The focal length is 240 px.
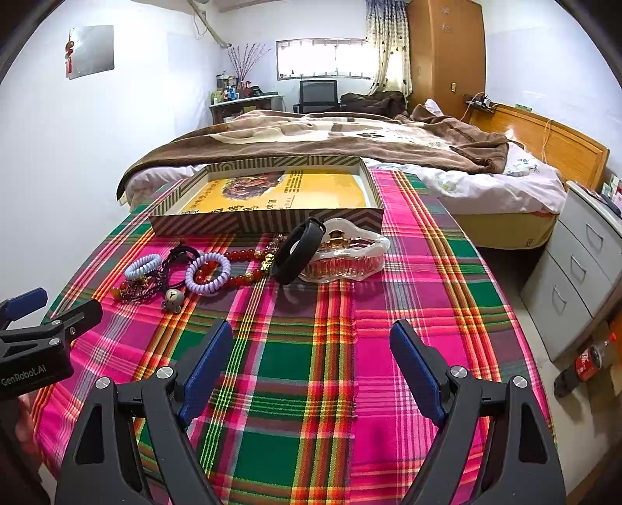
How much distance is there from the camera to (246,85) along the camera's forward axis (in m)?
2.175

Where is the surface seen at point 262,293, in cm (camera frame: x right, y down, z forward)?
(-4.3, 3.1, 21.8)

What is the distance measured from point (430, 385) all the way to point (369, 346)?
10.5 cm

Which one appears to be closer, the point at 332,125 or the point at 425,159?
the point at 425,159

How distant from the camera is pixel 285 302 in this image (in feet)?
0.685

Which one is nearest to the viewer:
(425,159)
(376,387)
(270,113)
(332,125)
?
(376,387)

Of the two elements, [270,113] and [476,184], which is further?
[270,113]

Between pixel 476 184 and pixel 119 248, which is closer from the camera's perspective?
pixel 119 248

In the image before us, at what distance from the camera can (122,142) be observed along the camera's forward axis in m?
1.081

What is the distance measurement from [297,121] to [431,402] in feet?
4.744

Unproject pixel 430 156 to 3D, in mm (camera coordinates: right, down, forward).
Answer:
(483, -416, 799)

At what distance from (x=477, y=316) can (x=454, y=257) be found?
0.087m

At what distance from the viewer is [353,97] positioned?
201.3cm

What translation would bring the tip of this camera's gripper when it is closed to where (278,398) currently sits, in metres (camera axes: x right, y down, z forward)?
(-0.022, 0.056, 0.012)

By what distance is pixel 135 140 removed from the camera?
47.35 inches

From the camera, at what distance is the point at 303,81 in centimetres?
213.8

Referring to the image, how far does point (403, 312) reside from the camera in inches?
7.60

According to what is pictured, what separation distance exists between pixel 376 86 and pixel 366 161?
2226 millimetres

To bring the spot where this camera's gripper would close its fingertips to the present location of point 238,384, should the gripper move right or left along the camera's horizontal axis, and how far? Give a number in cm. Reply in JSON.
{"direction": "left", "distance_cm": 5.1}

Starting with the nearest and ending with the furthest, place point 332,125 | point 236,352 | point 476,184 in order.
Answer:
point 236,352 < point 476,184 < point 332,125

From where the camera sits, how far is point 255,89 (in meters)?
2.178

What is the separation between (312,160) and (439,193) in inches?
16.09

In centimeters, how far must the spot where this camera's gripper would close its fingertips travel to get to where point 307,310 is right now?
7.2

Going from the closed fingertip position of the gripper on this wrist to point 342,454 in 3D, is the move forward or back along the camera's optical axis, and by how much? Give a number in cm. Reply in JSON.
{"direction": "back", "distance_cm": 2.0}

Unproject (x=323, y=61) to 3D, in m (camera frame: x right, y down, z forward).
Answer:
(0.170, -2.315, 2.069)

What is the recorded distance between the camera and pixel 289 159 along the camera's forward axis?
1.478ft

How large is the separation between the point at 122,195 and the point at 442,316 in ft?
3.641
